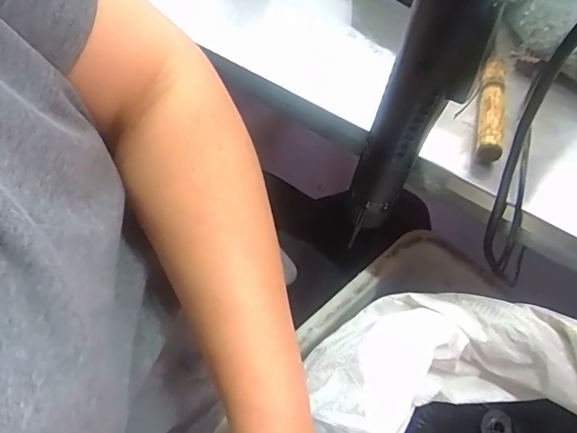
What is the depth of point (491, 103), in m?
0.317
